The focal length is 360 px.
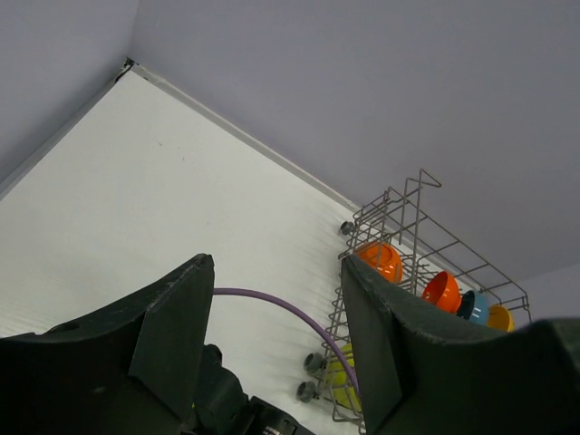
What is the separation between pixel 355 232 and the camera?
82.9cm

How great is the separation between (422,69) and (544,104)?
0.23 meters

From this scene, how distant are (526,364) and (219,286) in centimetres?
60.9

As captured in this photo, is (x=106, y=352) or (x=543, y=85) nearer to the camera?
(x=106, y=352)

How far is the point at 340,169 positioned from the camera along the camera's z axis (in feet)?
2.81

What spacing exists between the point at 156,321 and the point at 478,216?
3.020 ft

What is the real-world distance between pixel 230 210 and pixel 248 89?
262 mm

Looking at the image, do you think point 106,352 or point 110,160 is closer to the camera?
point 106,352

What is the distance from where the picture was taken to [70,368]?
0.05 metres

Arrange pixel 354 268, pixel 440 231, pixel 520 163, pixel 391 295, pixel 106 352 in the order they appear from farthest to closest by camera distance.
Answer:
pixel 440 231, pixel 520 163, pixel 354 268, pixel 391 295, pixel 106 352

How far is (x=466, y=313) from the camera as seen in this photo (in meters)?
0.77

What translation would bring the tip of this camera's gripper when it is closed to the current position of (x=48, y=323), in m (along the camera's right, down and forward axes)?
(-0.316, 0.116, 0.313)

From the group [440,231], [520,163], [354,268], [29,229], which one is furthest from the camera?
[440,231]

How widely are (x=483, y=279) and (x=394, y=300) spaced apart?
109.8cm

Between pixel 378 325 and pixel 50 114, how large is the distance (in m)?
0.66

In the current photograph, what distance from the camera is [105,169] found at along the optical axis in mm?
599

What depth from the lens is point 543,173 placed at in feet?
2.40

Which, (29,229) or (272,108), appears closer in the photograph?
(29,229)

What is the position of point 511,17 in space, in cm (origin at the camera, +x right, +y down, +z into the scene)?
(33.6, -31.5, 53.9)

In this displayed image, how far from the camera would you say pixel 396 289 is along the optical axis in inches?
4.02

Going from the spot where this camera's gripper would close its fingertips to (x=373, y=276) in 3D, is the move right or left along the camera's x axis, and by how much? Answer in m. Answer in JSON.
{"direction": "right", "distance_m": 0.032}

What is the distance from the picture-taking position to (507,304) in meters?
1.02

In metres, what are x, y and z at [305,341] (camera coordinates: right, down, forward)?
(0.025, 0.221, 0.663)

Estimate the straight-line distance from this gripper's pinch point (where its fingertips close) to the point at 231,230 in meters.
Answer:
0.55

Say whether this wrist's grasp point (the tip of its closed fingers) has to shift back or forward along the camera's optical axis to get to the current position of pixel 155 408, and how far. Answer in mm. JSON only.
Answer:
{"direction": "back", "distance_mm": 65}

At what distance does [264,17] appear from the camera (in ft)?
2.05

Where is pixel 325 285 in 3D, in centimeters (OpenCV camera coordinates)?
(7.0, 13.3, 74.9)
